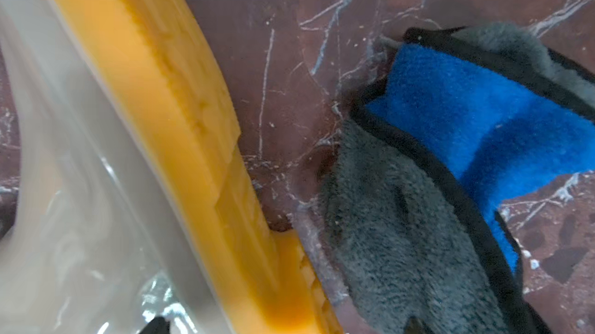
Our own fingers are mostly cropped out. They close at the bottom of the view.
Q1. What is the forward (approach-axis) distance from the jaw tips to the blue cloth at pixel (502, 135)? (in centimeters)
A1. 6

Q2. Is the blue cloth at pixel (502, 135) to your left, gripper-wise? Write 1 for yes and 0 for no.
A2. 0

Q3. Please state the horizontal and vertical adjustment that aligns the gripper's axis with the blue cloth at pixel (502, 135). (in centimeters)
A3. right: 9; up: 4

